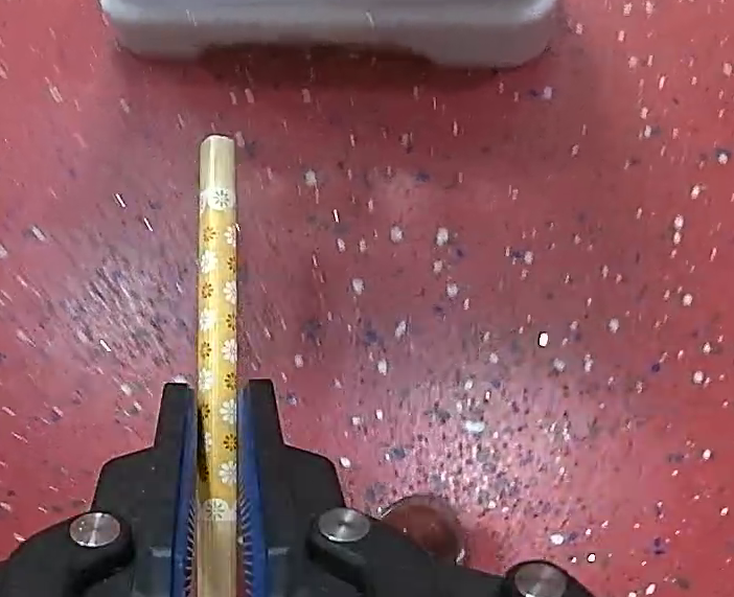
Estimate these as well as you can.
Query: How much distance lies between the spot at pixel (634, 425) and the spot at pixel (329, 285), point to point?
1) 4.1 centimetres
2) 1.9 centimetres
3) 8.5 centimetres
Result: 3
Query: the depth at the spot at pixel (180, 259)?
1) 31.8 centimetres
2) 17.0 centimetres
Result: 2
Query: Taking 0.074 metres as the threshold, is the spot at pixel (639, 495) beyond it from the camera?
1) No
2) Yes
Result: 2
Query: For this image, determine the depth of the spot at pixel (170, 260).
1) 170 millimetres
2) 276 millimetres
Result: 1
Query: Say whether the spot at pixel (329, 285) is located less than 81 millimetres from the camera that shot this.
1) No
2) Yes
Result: 1
